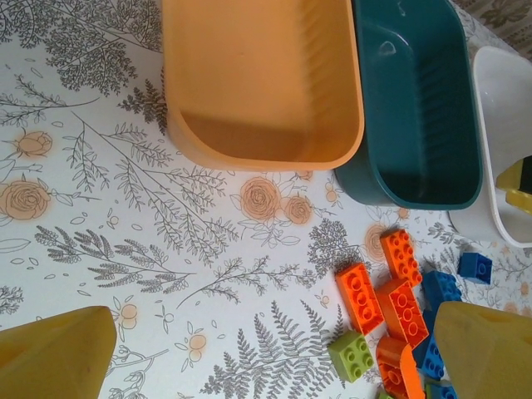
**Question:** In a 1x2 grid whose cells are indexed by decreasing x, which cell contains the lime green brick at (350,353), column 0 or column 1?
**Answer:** column 0

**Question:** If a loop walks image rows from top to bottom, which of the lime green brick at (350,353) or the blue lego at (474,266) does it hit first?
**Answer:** the blue lego

